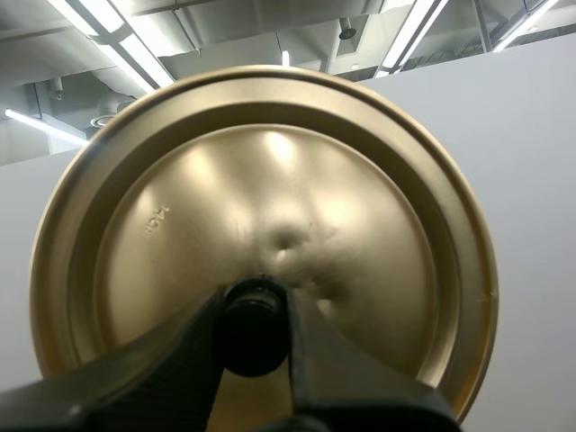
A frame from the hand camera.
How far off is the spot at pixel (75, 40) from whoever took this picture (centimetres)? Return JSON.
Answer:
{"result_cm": 205.5}
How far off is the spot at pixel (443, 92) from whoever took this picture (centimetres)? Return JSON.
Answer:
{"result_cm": 42.9}
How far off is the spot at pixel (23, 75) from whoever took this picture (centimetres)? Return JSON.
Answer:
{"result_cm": 231.5}
